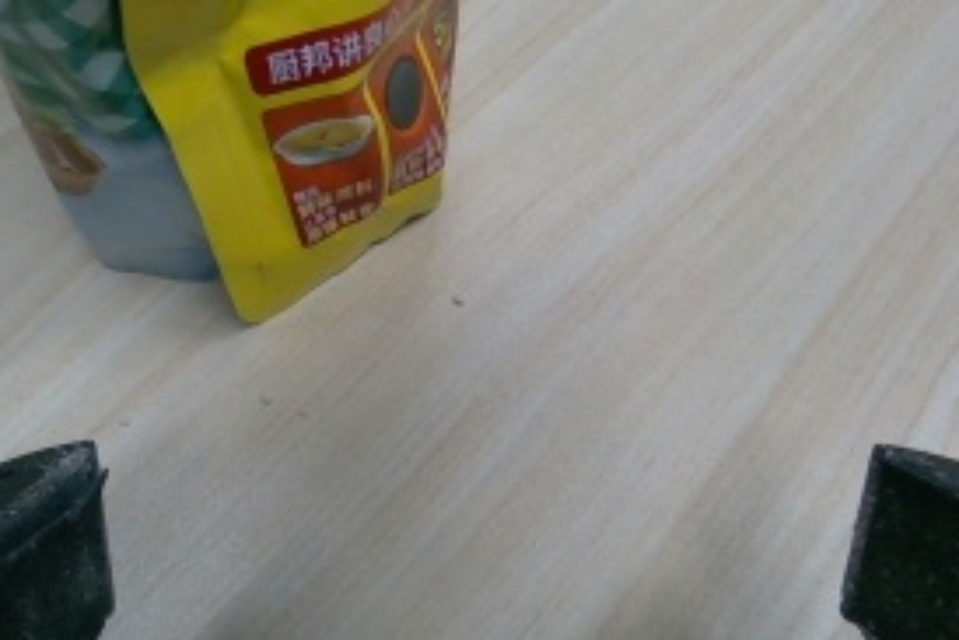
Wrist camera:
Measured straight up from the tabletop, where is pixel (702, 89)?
Its height is 0.0 centimeters.

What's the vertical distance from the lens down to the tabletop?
The camera is at 11.7 centimeters.

